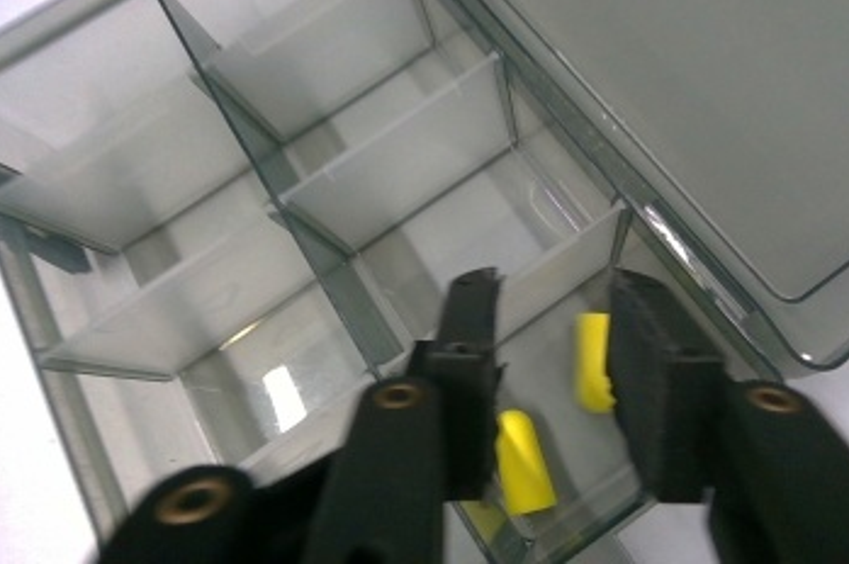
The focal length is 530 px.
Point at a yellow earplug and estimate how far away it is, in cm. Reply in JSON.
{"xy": [597, 399], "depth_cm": 13.2}
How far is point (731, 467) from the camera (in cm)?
6.1
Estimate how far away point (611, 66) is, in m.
0.17
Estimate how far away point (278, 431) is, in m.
0.15
